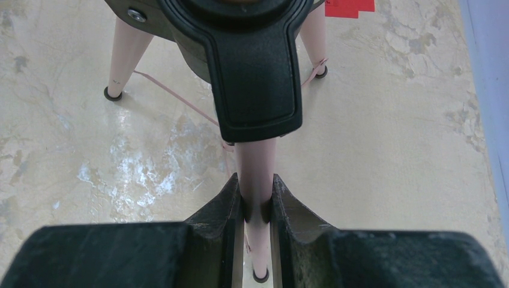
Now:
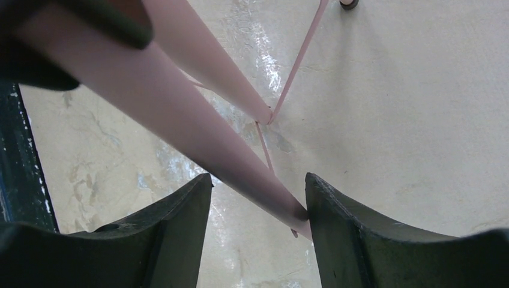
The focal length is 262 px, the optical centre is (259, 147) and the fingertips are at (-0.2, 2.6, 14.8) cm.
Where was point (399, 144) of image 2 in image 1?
[329, 195]
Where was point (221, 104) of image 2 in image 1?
[191, 121]
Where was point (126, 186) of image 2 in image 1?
[64, 174]
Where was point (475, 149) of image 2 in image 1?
[380, 212]
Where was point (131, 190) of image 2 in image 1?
[69, 179]
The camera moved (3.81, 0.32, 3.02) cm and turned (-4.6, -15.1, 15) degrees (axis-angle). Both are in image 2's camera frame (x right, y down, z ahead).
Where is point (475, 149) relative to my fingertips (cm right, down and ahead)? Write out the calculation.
In image 1: (380, 212)
Lens distortion: small, but the shift is too small to rely on once the turn is undone
Depth ≈ 27.0 cm
Right of the camera ≈ 22.7 cm
Down from the camera ≈ 0.2 cm
From the fingertips = (right, down, depth) - fingertips = (22.7, 0.2, 27.0) - (-0.2, 2.6, 14.8) = (22.9, -2.4, 12.2) cm
Between the fingers? no
